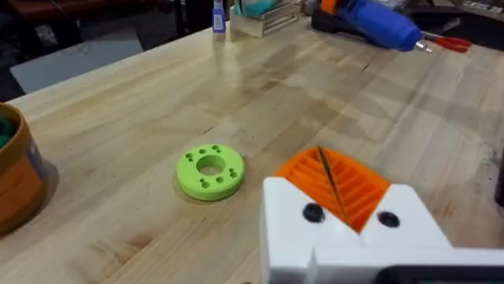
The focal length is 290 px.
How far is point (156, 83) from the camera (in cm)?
56.7
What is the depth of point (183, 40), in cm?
72.6
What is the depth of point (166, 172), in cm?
39.3
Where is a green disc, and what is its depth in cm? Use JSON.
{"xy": [210, 166], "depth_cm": 39.8}
